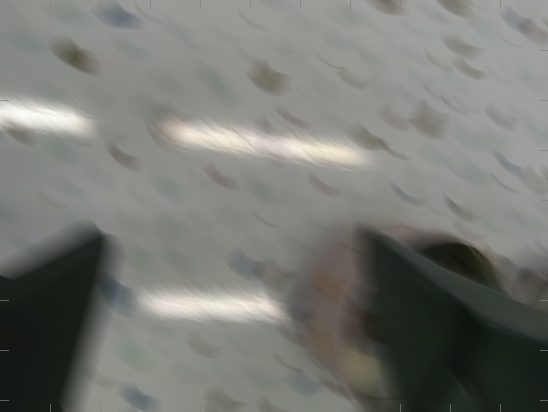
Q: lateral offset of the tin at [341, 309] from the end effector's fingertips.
right: 0.061 metres
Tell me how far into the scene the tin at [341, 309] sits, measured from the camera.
0.274 metres
